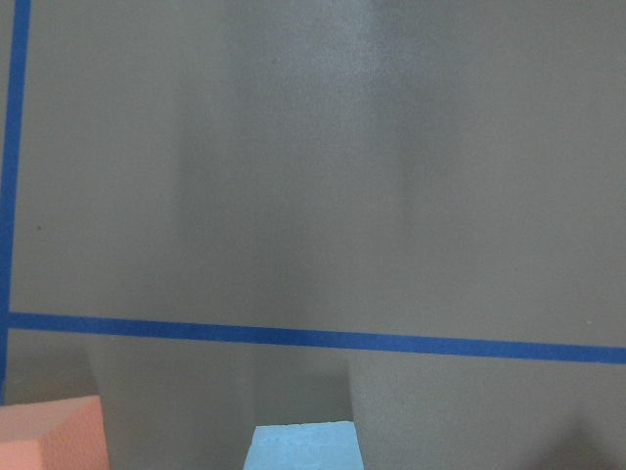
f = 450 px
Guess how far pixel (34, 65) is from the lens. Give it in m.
0.271 m
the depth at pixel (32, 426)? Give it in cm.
23.1 cm
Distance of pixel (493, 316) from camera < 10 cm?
No
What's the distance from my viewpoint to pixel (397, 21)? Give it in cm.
26.5 cm
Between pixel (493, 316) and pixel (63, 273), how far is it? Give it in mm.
259 mm
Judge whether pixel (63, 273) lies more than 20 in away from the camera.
No
